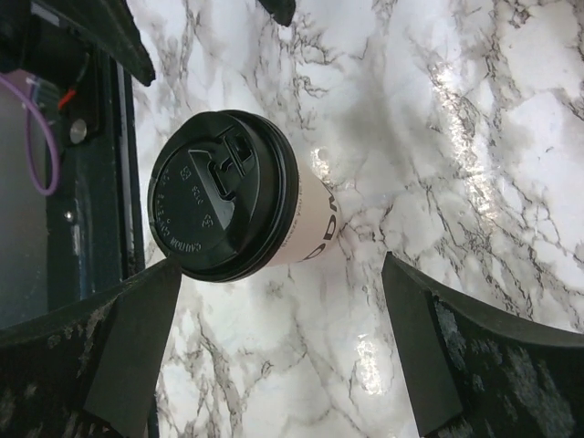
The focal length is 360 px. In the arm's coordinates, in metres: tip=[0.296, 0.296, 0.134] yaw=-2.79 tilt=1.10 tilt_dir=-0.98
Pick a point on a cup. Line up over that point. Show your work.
Cup: pixel (238, 207)
Spot straight below the gripper: (357, 274)
Gap right in the image ≈ -0.021 m
Gap up in the image ≈ 0.028 m
Image right, in the arm's axes = (cos(yaw), sin(yaw)) = (cos(-2.79), sin(-2.79)) = (-0.939, -0.344)
Image up, in the arm's axes = (-sin(yaw), cos(yaw)) = (0.344, -0.939)
Move = gap right × image right + gap up × image up = -0.021 × (-0.939, -0.344) + 0.028 × (0.344, -0.939) = (0.029, -0.019) m
Goal = tip + move = (0.296, 0.296) + (0.029, -0.019) = (0.325, 0.277) m
Distance to move = √(0.029² + (-0.019)²) = 0.035 m
Lined up before moving (within 0.02 m)? 0.035 ≥ 0.02, so no
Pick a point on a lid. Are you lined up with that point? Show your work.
Lid: pixel (215, 169)
Spot straight below the gripper: (357, 274)
Gap right in the image ≈ -0.037 m
Gap up in the image ≈ 0.049 m
Image right, in the arm's axes = (cos(yaw), sin(yaw)) = (cos(-2.79), sin(-2.79)) = (-0.939, -0.344)
Image up, in the arm's axes = (-sin(yaw), cos(yaw)) = (0.344, -0.939)
Move = gap right × image right + gap up × image up = -0.037 × (-0.939, -0.344) + 0.049 × (0.344, -0.939) = (0.052, -0.033) m
Goal = tip + move = (0.296, 0.296) + (0.052, -0.033) = (0.348, 0.263) m
Distance to move = √(0.052² + (-0.033)²) = 0.062 m
Lined up (within 0.02 m)? 0.062 ≥ 0.02, so no
